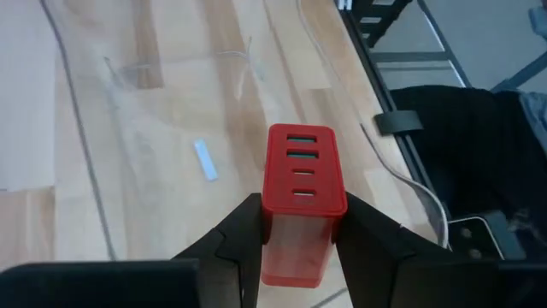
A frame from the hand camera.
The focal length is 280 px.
Farther one, point (108, 67) or point (379, 27)?
Answer:
point (379, 27)
Point (362, 85) is how far from point (417, 221)? Measure in m.
Answer:
0.17 meters
Would you say point (470, 48) sits under 4 meters away from the camera?
Answer:
yes
Give me the depth of point (362, 85). Measure in m.
Answer:
0.34 meters
Which one's further back, point (466, 115) or point (417, 221)?
Answer:
point (466, 115)
Let me check the distance from point (108, 67) to point (470, 48). Measure in m.
Answer:
2.42 meters
Compute the depth of point (196, 210) in camera coordinates. Measure in m.
Answer:
0.23 meters
